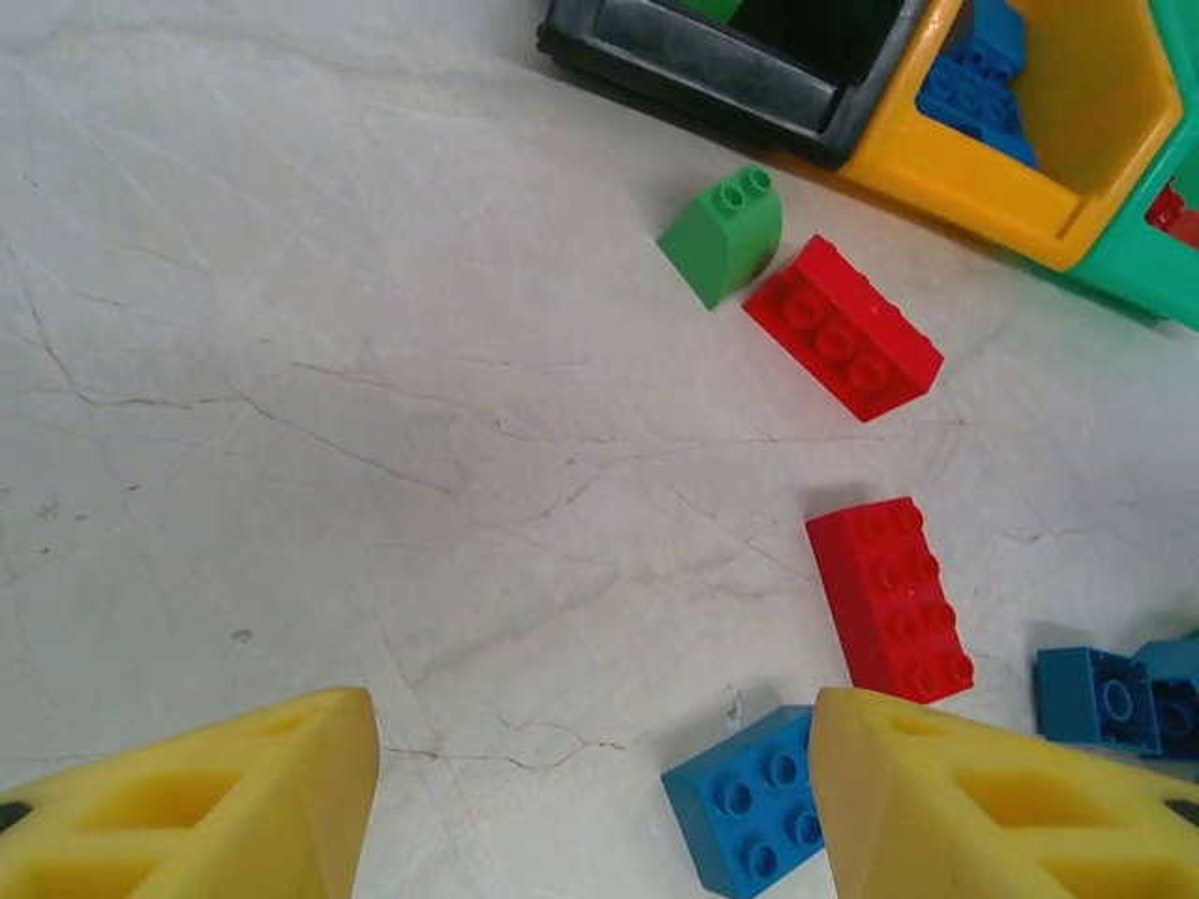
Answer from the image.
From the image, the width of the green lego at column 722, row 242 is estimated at forty-one millimetres.
